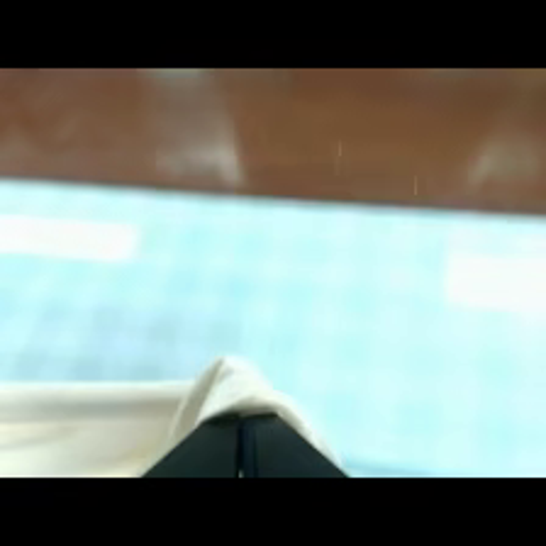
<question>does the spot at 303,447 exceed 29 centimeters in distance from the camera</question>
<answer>No</answer>
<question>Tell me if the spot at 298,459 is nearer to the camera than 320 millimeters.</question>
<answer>Yes</answer>
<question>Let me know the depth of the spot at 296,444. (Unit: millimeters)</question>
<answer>Roughly 150 millimeters from the viewpoint.</answer>
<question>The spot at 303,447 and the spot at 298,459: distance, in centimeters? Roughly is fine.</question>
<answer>Just about 1 centimeter.</answer>
